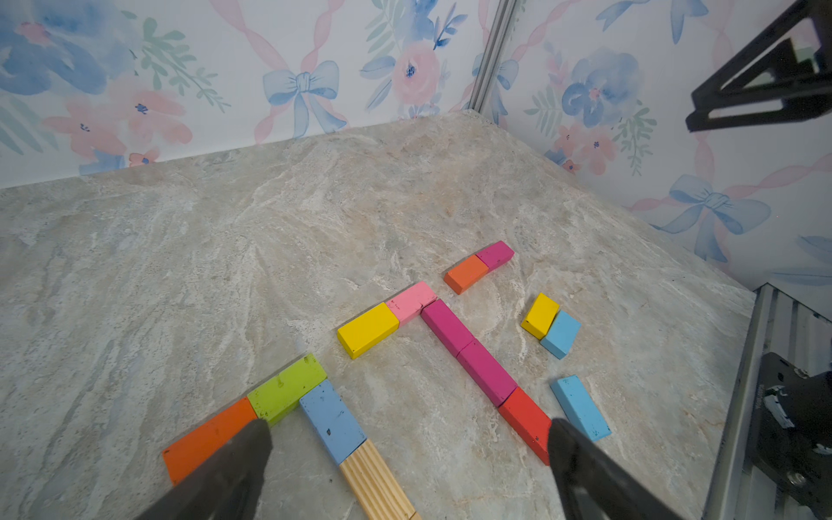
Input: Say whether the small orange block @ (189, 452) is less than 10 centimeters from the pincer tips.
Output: No
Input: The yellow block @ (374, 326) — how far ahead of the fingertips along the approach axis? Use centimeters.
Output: It's 18.6 centimeters.
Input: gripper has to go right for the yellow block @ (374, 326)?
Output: No
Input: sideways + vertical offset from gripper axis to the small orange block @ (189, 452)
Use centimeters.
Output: The gripper should go 16.3 centimeters left and 12.5 centimeters down.
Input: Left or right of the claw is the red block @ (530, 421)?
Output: The answer is right.
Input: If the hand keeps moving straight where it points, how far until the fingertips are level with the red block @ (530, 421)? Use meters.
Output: Estimated 0.121 meters.
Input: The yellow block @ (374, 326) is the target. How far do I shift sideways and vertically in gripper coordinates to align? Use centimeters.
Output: The sideways and vertical offset from the gripper's axis to the yellow block @ (374, 326) is 3.8 centimeters left and 10.7 centimeters down.
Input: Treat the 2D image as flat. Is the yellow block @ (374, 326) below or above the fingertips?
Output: In the 2D image, the yellow block @ (374, 326) is above the fingertips.
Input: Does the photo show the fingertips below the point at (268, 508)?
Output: No.
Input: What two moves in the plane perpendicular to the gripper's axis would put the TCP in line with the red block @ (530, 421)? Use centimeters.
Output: The sideways and vertical offset from the gripper's axis to the red block @ (530, 421) is 11.4 centimeters right and 16.2 centimeters down.
